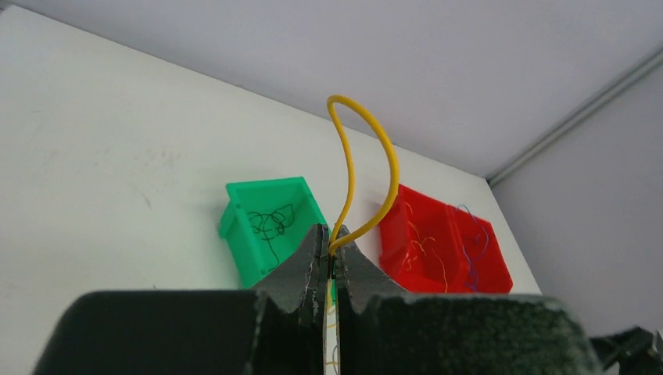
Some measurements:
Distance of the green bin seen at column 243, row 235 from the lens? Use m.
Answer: about 0.408 metres
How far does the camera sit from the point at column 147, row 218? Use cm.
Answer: about 43.4 centimetres
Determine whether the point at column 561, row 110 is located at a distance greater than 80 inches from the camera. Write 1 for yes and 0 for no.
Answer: 0
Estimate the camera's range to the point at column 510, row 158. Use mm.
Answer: about 968 millimetres
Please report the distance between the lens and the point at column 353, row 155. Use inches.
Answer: about 29.2 inches
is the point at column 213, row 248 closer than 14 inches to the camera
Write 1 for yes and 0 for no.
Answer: 0
